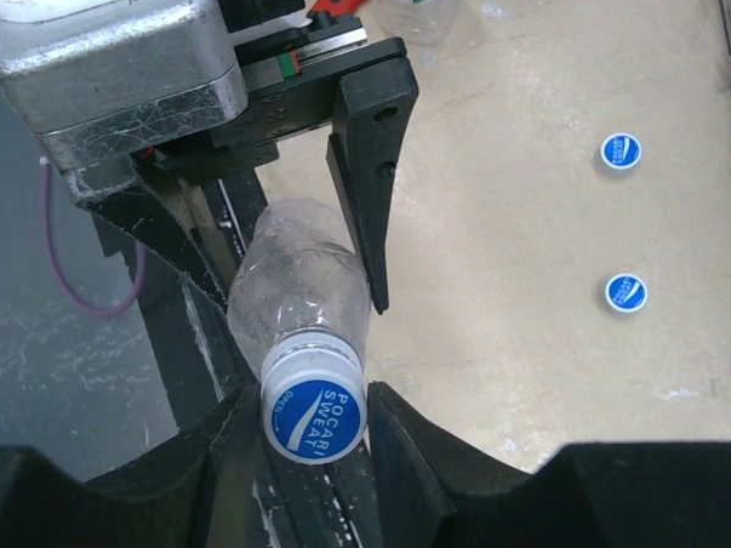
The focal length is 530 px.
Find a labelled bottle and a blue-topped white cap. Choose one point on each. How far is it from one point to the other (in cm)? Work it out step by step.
Labelled bottle: pixel (298, 312), depth ≈ 17.9 cm
Blue-topped white cap: pixel (627, 287), depth ≈ 38.8 cm
Offset across the image ≈ 23.5 cm
Depth offset = 38.8 - 17.9 = 20.9 cm
Straight-line distance = √(offset across the image² + depth offset²) = √(23.5² + 20.9²) = 31.4 cm
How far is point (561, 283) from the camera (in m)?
0.413
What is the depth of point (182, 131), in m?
0.105
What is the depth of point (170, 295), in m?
0.483
